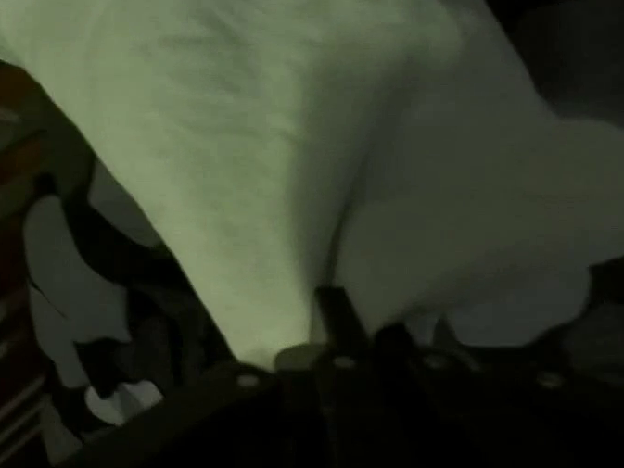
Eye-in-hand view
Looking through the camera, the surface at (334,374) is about 12.1 cm away.
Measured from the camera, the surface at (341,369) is 12.4 cm away.
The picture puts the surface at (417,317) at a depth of 15.3 cm.
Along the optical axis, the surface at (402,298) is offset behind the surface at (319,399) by 3.7 cm.
